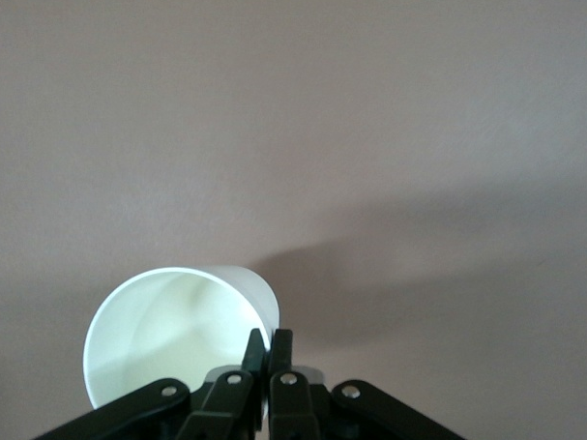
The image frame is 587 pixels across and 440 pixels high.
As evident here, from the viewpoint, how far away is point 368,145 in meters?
0.274

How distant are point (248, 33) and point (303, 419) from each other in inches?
10.37

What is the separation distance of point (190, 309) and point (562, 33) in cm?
31.9

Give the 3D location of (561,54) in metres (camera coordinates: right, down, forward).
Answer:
(0.193, -0.119, 0.269)

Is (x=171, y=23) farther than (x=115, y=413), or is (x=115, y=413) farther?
(x=171, y=23)

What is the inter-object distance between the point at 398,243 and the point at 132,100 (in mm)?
224

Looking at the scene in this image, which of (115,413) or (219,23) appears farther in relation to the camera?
(219,23)

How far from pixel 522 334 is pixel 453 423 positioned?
0.275ft

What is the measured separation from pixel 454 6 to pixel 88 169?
0.969ft

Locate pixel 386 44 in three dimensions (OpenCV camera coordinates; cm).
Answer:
(6.8, -12.8, 27.2)

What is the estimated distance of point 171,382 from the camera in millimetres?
113

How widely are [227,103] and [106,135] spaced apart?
0.094m

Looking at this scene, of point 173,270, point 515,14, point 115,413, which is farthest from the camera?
point 515,14

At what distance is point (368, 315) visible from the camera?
27.6 cm

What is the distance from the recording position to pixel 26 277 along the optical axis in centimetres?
28.3

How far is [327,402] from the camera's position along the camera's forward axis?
4.38 inches

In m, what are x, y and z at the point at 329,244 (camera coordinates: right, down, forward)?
(0.026, 0.018, 0.276)

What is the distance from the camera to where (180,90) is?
0.908ft

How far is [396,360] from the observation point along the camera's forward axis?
0.907ft

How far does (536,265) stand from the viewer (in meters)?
0.272

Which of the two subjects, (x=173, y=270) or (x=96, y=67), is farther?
(x=96, y=67)

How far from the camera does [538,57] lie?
0.269 metres

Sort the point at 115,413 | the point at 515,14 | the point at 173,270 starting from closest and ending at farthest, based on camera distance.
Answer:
the point at 115,413, the point at 173,270, the point at 515,14
